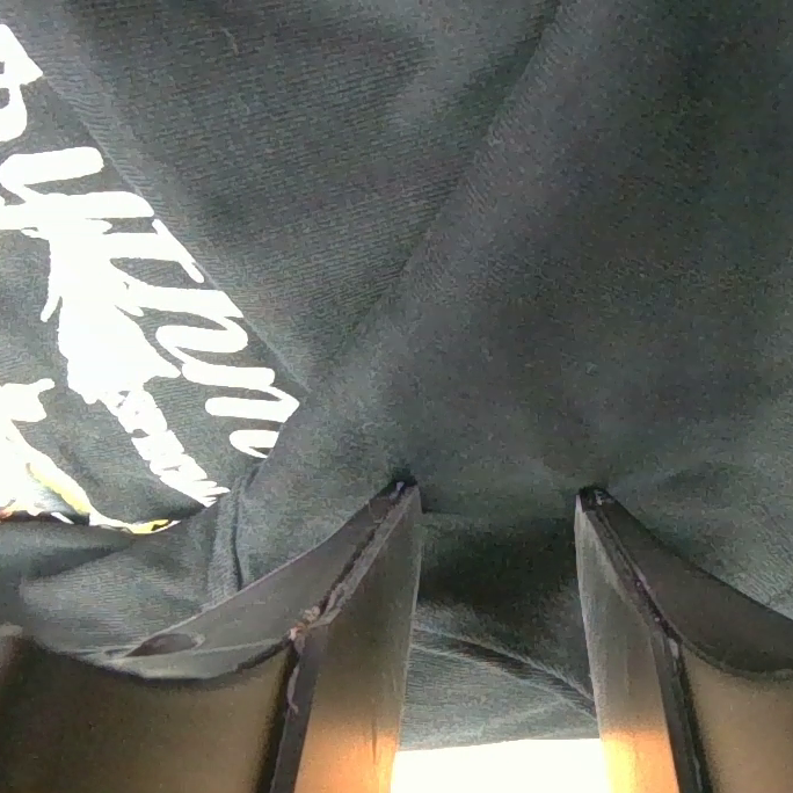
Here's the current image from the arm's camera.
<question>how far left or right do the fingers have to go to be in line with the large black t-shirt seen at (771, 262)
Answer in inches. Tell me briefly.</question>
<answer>From here, 1.6 inches right.</answer>
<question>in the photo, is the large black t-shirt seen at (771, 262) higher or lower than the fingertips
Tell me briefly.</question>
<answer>In the photo, the large black t-shirt seen at (771, 262) appears higher than the fingertips.</answer>
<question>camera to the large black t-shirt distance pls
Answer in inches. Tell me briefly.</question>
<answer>It's about 4.4 inches away.</answer>
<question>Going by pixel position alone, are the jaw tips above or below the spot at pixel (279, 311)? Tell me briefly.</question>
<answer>In the shot, the jaw tips are below the spot at pixel (279, 311).</answer>
